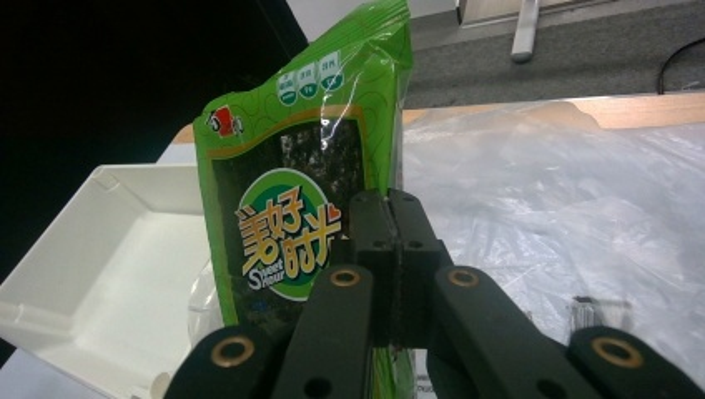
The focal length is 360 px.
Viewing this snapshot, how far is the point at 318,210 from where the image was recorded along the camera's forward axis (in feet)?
0.43

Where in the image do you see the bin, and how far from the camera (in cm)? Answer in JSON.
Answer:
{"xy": [107, 275], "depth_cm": 43.6}

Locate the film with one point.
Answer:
[564,206]

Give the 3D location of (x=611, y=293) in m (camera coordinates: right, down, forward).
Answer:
(0.162, 0.058, 0.222)

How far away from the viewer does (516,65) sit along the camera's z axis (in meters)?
1.31

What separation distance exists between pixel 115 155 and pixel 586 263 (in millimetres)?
1254

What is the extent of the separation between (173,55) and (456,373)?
56.88 inches

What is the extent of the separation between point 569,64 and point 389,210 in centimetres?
141.4

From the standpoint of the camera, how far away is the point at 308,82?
12.7 centimetres

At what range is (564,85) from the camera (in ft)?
3.86

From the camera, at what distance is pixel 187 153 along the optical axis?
541mm

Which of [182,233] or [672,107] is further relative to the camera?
[182,233]

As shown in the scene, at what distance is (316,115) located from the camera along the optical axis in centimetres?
12.6

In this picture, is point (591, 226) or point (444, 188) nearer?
point (591, 226)

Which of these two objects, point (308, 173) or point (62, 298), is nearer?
point (308, 173)

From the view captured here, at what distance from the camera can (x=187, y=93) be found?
130.1 centimetres

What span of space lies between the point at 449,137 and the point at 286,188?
0.529 ft

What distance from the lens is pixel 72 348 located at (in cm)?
38.3

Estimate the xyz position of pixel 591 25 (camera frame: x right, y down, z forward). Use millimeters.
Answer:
(859, -626, 1281)
